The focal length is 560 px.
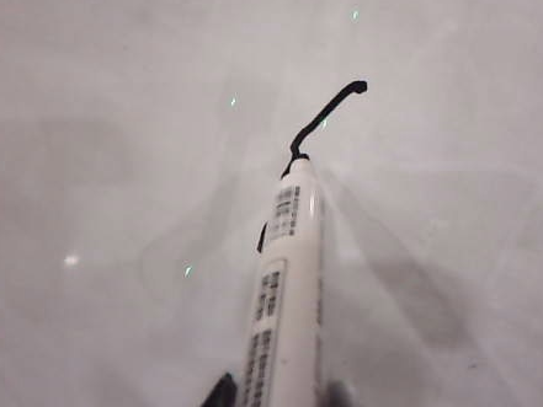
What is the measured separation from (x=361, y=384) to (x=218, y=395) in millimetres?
124

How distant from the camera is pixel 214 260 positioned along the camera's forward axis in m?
0.214

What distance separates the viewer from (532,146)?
0.526ft

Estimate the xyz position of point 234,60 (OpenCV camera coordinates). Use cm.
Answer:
(-1.3, -4.9, 19.1)

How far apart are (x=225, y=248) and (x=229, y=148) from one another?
0.038m

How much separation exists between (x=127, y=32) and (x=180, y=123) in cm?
3.7

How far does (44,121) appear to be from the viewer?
0.750 feet

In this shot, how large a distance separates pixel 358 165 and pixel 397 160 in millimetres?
13

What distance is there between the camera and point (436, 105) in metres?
0.168

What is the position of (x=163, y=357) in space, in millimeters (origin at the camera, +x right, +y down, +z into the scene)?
(-43, 62, 237)

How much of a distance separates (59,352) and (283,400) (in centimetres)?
19.8

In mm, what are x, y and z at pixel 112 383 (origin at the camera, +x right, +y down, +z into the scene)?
(-67, 76, 251)

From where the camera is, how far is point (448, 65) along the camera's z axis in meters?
0.164

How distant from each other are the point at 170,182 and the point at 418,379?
11.4 cm

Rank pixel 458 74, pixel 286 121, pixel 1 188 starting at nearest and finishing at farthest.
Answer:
pixel 458 74 < pixel 286 121 < pixel 1 188

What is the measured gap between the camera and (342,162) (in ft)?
0.606

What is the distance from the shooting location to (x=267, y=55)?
18.5cm

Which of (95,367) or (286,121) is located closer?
(286,121)

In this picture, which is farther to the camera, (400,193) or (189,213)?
(189,213)

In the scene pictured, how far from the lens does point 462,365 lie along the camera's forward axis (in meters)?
0.186

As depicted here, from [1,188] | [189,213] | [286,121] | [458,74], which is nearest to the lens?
[458,74]

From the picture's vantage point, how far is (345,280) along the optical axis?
195 millimetres

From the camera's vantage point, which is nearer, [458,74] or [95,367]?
[458,74]
